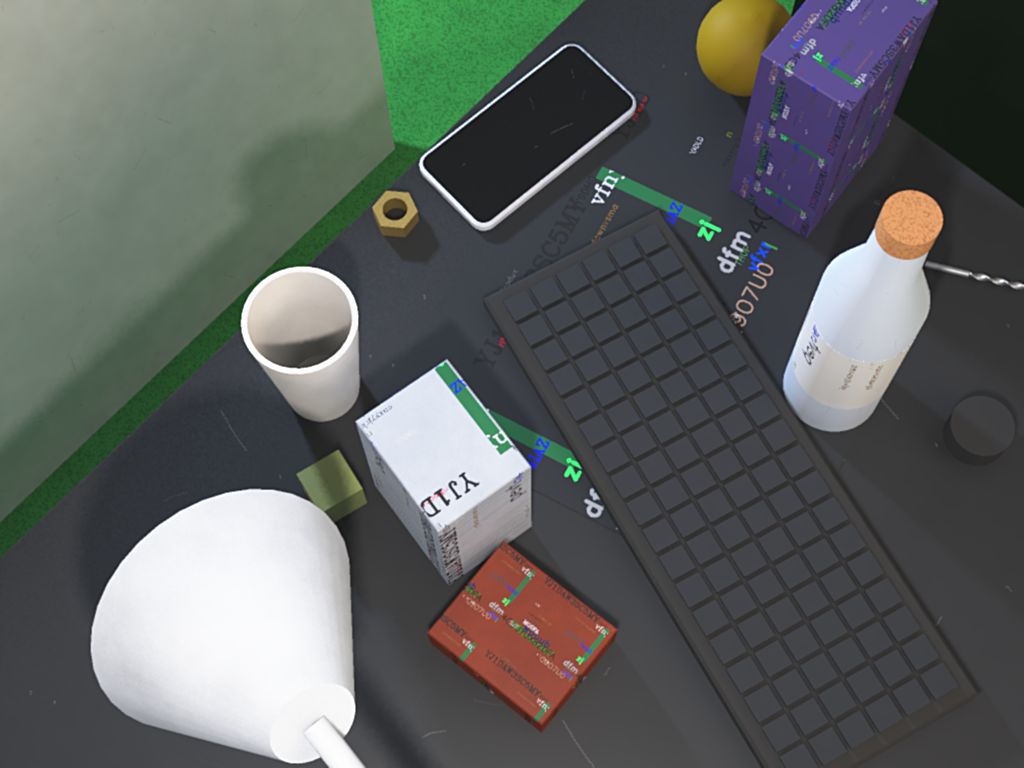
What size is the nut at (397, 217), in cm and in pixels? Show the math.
Real span: about 3.2 cm
Edge pixels: (386, 192), (405, 235)
Apparent span = sqrt((405 - 386)^2 + (235 - 192)^2) = 47 px
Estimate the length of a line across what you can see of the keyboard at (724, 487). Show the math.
Real span: about 35.6 cm
Edge pixels: (581, 249), (882, 751)
Apparent span = sqrt((882 - 581)^2 + (751 - 249)^2) = 585 px
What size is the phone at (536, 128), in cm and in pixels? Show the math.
Real span: about 14.2 cm
Edge pixels: (447, 200), (607, 72)
Apparent span = sqrt((607 - 447)^2 + (200 - 72)^2) = 205 px
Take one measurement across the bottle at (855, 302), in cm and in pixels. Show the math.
Real span: about 5.8 cm
Edge pixels: (820, 283), (915, 336)
Apparent span = sqrt((915 - 820)^2 + (336 - 283)^2) = 109 px
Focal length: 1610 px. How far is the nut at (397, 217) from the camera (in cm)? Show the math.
Distance = focal length * real span / apparent span = 1610 * 3.2 / 47 = 109.6 cm
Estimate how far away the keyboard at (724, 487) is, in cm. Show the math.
Distance = focal length * real span / apparent span = 1610 * 35.6 / 585 = 98.0 cm
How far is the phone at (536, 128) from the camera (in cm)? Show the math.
Distance = focal length * real span / apparent span = 1610 * 14.2 / 205 = 111.5 cm
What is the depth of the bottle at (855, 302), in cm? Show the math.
Distance = focal length * real span / apparent span = 1610 * 5.8 / 109 = 85.7 cm
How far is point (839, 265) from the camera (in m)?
0.864
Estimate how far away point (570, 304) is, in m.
1.013
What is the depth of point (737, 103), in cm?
108.0
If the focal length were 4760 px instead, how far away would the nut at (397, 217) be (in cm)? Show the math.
Distance = focal length * real span / apparent span = 4760 * 3.2 / 47 = 324.1 cm
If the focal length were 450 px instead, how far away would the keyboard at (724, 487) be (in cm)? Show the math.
Distance = focal length * real span / apparent span = 450 * 35.6 / 585 = 27.4 cm
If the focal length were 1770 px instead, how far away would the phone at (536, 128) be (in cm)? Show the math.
Distance = focal length * real span / apparent span = 1770 * 14.2 / 205 = 122.6 cm
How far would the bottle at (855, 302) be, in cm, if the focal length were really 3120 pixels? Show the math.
Distance = focal length * real span / apparent span = 3120 * 5.8 / 109 = 166.0 cm
